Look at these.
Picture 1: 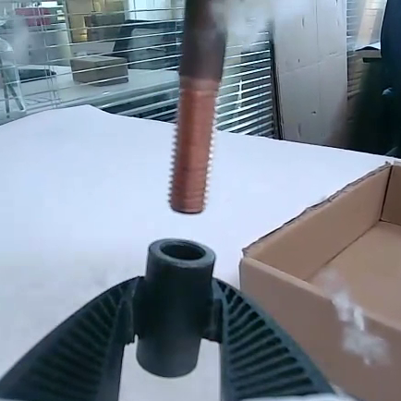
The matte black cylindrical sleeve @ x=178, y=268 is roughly 22 mm across.
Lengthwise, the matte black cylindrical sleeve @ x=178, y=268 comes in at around 39 mm.
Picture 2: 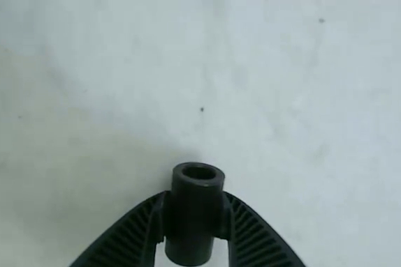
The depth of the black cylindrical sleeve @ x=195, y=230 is 115 mm.
